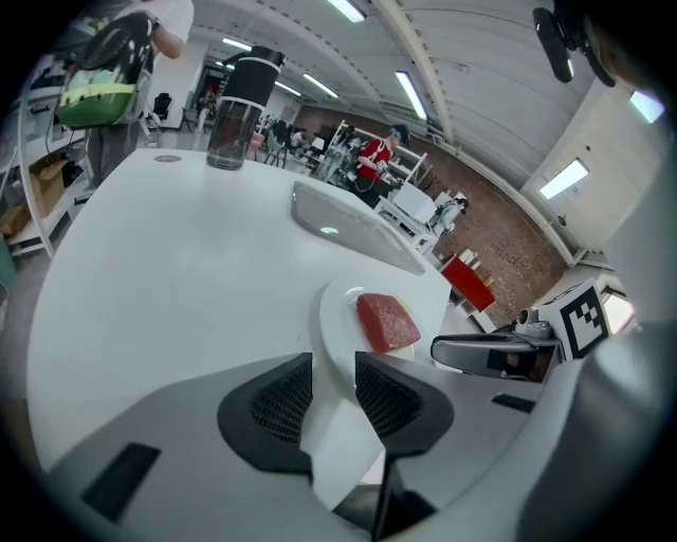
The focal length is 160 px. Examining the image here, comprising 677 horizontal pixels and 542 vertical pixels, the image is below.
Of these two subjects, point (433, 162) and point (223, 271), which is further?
point (433, 162)

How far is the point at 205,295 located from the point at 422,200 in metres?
1.648

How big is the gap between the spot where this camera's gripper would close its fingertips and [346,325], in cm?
3.2

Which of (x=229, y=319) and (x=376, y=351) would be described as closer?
(x=229, y=319)

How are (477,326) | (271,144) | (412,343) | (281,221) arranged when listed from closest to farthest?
(412,343)
(281,221)
(271,144)
(477,326)

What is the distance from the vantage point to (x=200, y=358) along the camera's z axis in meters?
0.072

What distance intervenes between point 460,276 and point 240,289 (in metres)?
3.584

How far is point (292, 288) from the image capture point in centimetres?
14.9

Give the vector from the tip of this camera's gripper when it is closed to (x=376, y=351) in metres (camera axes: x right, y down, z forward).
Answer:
(0.027, 0.017, 0.024)

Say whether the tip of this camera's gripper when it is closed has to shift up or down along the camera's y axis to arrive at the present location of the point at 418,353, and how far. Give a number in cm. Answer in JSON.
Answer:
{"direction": "down", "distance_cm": 4.0}

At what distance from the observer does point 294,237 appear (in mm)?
211

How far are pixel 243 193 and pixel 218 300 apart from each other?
0.678 ft

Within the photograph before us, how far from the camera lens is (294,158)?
293.9 centimetres

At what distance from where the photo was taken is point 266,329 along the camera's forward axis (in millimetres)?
109

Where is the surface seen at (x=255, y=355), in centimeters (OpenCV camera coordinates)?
(-5.4, 5.4, 9.3)

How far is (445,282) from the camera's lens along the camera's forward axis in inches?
20.28

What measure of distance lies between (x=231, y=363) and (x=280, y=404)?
41 millimetres

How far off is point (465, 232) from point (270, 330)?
13.294 feet

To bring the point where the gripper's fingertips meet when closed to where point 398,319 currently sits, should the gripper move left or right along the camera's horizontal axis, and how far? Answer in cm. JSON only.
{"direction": "right", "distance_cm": 5.5}

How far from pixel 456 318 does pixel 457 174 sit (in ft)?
10.104

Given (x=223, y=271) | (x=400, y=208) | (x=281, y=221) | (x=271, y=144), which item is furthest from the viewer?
(x=271, y=144)

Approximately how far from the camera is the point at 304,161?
307.5 centimetres

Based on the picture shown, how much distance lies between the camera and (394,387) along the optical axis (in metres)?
0.063

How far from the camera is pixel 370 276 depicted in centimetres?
24.4

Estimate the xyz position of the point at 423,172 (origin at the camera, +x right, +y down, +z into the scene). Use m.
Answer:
(2.039, -2.403, 3.144)

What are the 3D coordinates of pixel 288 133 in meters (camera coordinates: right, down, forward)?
(-1.593, -4.562, 4.126)

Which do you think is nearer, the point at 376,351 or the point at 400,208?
the point at 376,351
